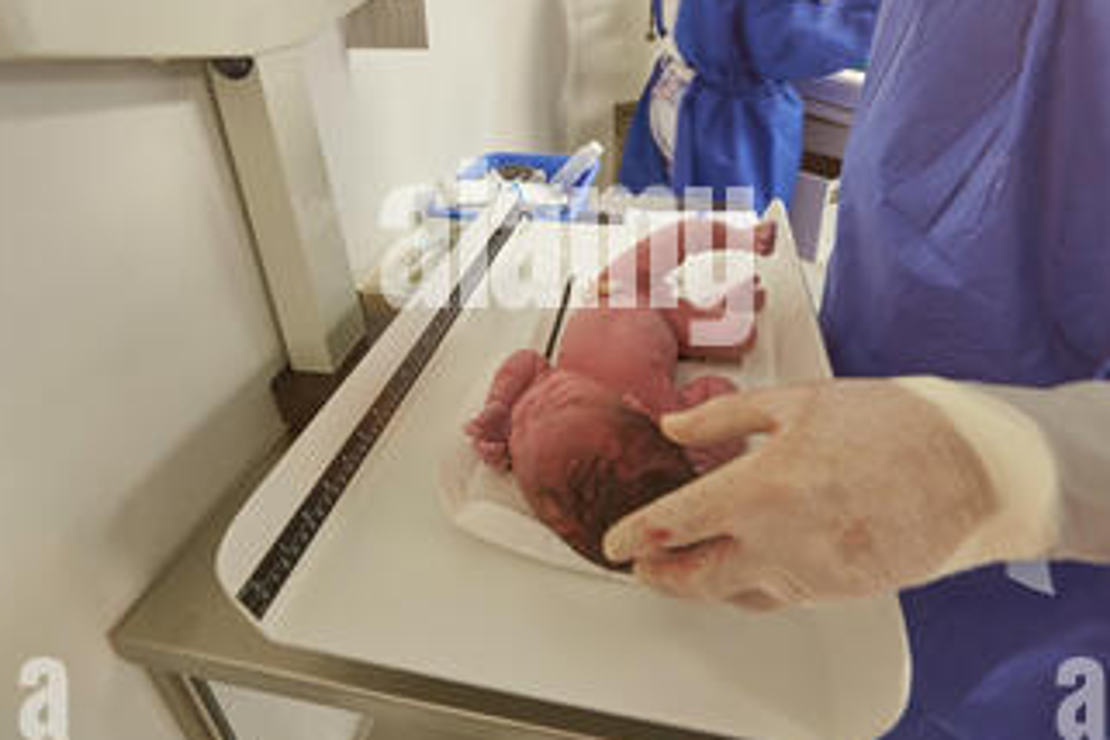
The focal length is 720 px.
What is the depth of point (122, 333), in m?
0.456
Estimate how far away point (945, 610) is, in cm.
53.1
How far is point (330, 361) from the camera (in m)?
0.603
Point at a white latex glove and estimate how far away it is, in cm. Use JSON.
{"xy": [904, 485], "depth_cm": 35.6}
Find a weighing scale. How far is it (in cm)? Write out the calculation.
Location: (510, 606)
Edge pixels: (309, 427), (904, 703)
Span in pixels = √((904 − 309)² + (703 − 427)²) = 656 px
True span ≈ 40.5 cm
Distance from the camera = focal length × true span / span in pixels = 720 × 40.5 / 656 = 44.5 cm
